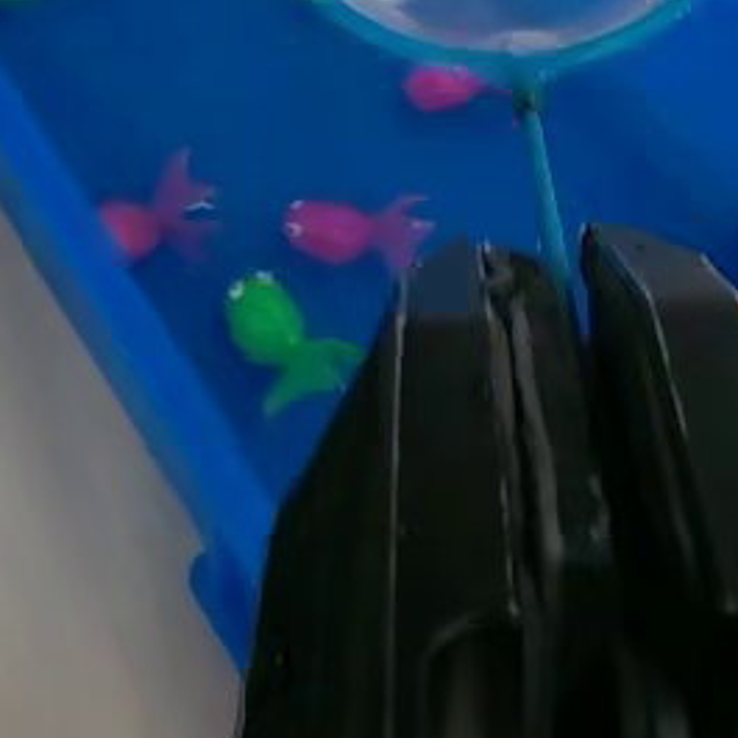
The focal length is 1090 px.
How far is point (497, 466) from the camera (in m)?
0.062
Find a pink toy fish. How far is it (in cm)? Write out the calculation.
Location: (335, 235)
Opposite edges: (291, 239), (430, 232)
Span in the image = √((430 - 291)² + (239 - 232)²) = 139 px
True span ≈ 3.6 cm
Depth = focal length · true span / span in the image = 1090 · 3.6 / 139 = 28.2 cm
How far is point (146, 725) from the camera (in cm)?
23.3
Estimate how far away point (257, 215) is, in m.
0.283
